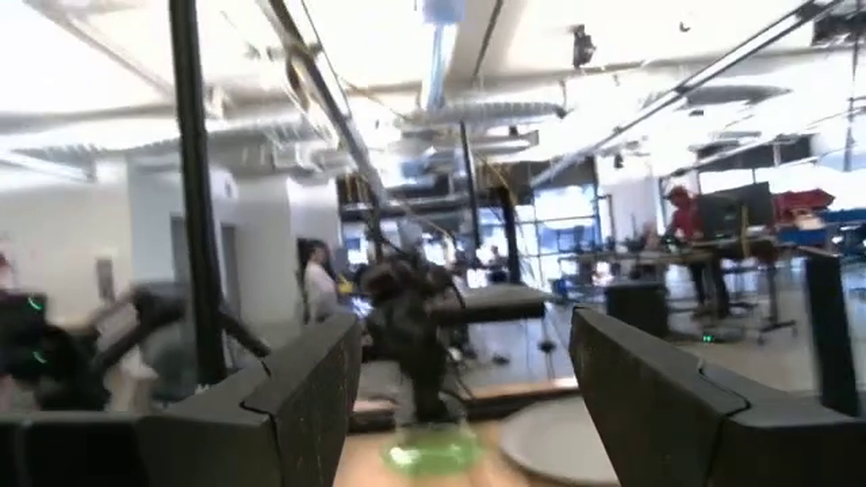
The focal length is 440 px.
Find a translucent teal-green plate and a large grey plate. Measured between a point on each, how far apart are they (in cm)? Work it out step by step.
Translucent teal-green plate: pixel (430, 452), depth ≈ 63.1 cm
Large grey plate: pixel (548, 440), depth ≈ 63.2 cm
Difference in the image plane ≈ 17.1 cm
Depth difference = 63.2 - 63.1 = 0.1 cm
Total distance = sqrt(difference in the image plane^2 + depth difference^2) = sqrt(17.1^2 + 0.1^2) = 17.1 cm
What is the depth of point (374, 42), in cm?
379.9
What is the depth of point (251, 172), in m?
5.21
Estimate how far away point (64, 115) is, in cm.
379.4
